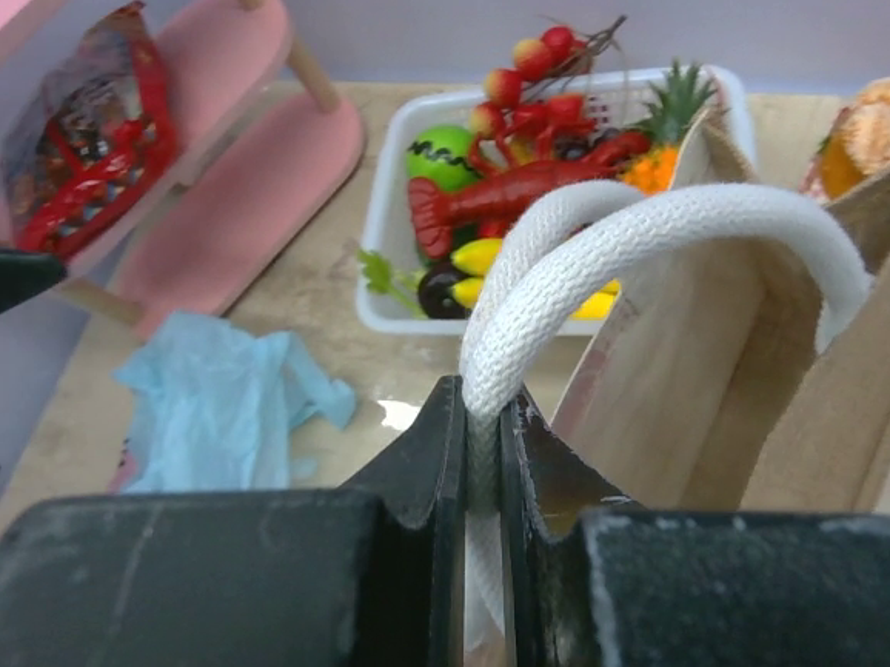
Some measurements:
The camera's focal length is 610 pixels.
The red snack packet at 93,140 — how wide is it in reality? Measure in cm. Close to 20.1 cm.
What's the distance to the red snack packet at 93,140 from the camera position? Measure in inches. Maybe 20.5 in.
